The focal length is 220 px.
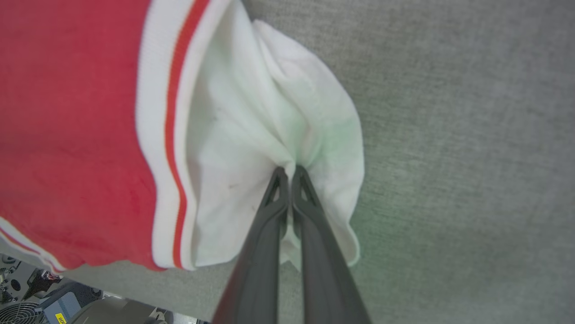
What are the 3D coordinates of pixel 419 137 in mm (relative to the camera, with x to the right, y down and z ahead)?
(55, -9, 90)

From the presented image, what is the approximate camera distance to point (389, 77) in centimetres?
8.6

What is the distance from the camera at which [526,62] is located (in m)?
0.076

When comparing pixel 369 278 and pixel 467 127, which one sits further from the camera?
pixel 369 278

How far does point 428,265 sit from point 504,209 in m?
0.041

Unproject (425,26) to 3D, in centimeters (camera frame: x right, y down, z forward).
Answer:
(5.2, -5.0, 8.0)

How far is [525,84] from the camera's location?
0.255 feet

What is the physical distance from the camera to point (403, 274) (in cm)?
10.4

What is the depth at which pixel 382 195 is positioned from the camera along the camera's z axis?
0.097 meters

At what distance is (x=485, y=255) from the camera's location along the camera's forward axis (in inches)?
3.76

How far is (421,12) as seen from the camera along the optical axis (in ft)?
0.260

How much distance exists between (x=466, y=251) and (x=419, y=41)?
9.3cm

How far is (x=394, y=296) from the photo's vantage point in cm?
10.7

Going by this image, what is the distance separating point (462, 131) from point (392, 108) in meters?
0.029

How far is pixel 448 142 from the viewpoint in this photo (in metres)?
0.088

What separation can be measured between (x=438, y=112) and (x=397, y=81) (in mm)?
21

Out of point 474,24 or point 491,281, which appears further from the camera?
point 491,281

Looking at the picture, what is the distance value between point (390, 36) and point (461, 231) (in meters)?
0.089

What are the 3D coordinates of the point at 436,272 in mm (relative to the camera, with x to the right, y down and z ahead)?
(71, 53, 101)

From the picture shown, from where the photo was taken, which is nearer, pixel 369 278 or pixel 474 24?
pixel 474 24

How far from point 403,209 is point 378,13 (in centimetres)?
8.1
